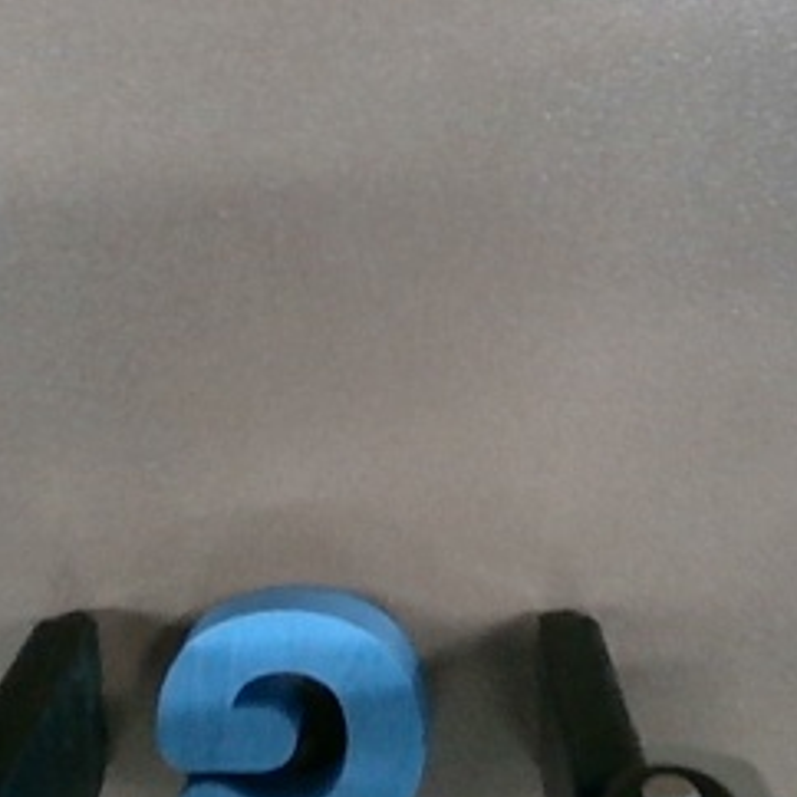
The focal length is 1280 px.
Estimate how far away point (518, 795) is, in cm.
15.5
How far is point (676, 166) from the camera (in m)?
0.150
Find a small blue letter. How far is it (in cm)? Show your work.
Position in the image: (291, 716)
Edge pixels: (156, 729), (426, 729)
Size in pixels = 426 - 156 = 270 px
Actual size ≈ 3.1 cm
Distance from the camera = focal length * actual size / size in pixels = 1280 * 3.1 / 270 = 14.7 cm
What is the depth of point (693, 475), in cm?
15.2
